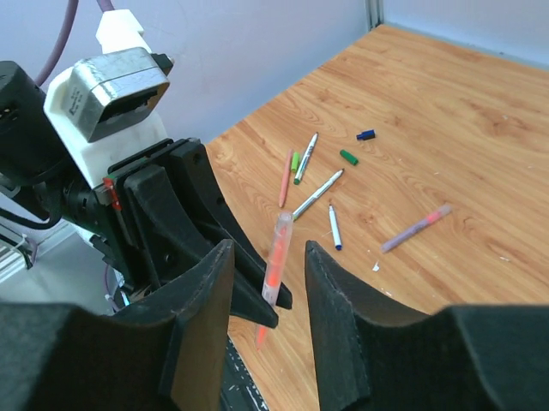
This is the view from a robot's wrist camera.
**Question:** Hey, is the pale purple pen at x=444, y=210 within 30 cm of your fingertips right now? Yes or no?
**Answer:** No

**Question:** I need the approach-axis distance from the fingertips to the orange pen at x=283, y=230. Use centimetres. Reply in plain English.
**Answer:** 1.9 cm in the pointing direction.

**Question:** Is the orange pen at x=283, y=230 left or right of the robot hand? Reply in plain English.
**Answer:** That's right.

